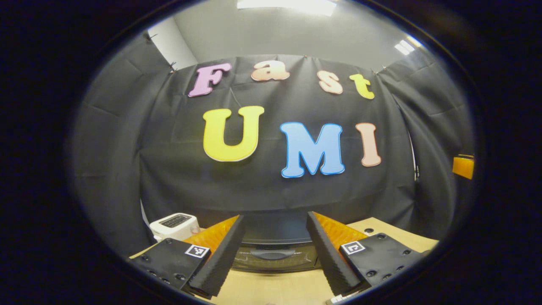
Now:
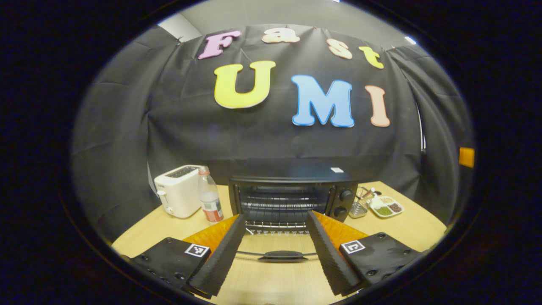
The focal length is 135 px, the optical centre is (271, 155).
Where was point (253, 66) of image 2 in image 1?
[242, 112]
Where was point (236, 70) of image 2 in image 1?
[224, 116]
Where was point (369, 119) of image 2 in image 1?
[360, 161]
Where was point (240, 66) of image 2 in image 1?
[229, 111]
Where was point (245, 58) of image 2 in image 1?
[234, 101]
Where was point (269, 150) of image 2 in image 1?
[259, 202]
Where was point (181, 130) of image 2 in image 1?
[173, 176]
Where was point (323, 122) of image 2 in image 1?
[313, 172]
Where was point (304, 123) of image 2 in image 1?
[293, 176]
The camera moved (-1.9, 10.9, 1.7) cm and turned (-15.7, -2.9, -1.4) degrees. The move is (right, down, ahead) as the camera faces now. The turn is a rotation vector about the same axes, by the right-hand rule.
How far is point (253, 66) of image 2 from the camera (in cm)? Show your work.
Same point in image 1: (242, 112)
Lens distortion: too large to triangulate
Estimated depth ~ 59.1 cm
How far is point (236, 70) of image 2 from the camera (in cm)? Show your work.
Same point in image 1: (224, 116)
Lens distortion: too large to triangulate
Estimated depth ~ 59.6 cm
